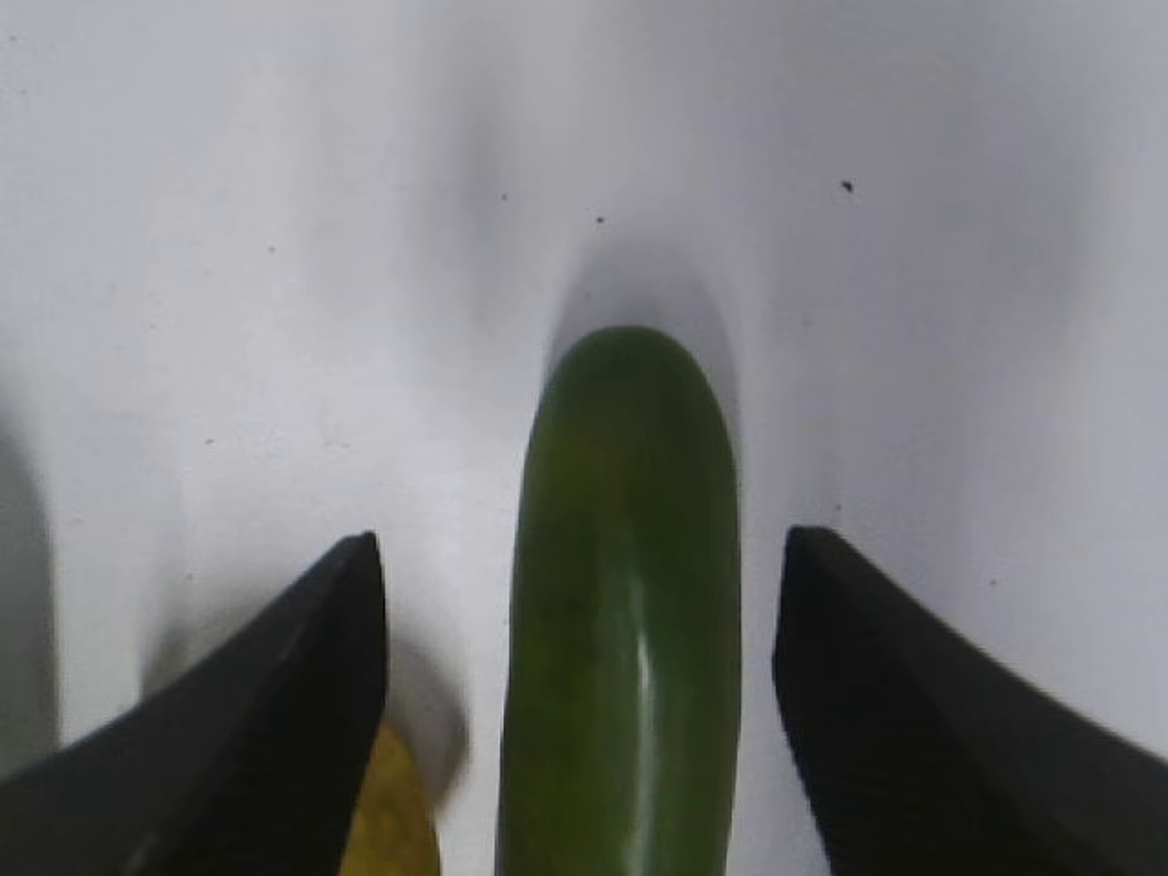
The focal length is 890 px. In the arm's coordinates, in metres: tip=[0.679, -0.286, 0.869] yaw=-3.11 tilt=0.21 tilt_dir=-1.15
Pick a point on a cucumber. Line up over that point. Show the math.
Cucumber: pixel (621, 623)
Where the gripper would land: (590, 513)
Error right in the image: about 0.005 m
Error up in the image: about -0.018 m
Image right, in the arm's axes = (cos(yaw), sin(yaw)) = (cos(-3.11), sin(-3.11)) = (-1.000, -0.032)
Image up, in the arm's axes = (-sin(yaw), cos(yaw)) = (0.032, -1.000)
Move = error right * image right + error up * image up = 0.005 * (-1.000, -0.032) + (-0.018) * (0.032, -1.000) = (-0.006, 0.018) m
Target = tip + move = (0.679, -0.286) + (-0.006, 0.018) = (0.673, -0.268) m
Length of the move = sqrt((-0.006)^2 + 0.018^2) = 0.019 m
Lined up to begin with (within 0.02 m)? 0.019 < 0.02, so yes
